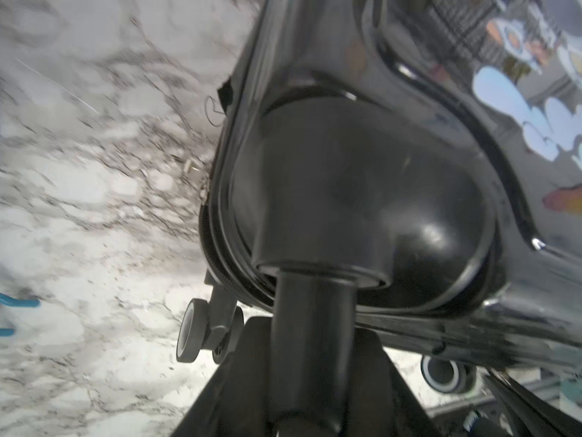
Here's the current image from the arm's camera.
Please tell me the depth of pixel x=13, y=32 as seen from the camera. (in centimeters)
I'd estimate 28.0 centimeters.
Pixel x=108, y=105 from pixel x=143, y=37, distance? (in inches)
It's about 3.7 inches.
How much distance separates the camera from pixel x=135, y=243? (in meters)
0.310 meters.
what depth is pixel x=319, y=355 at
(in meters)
The depth is 0.064 meters.
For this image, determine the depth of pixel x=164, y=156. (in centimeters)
Estimated at 32.2 centimeters.
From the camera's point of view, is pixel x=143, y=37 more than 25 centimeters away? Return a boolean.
true
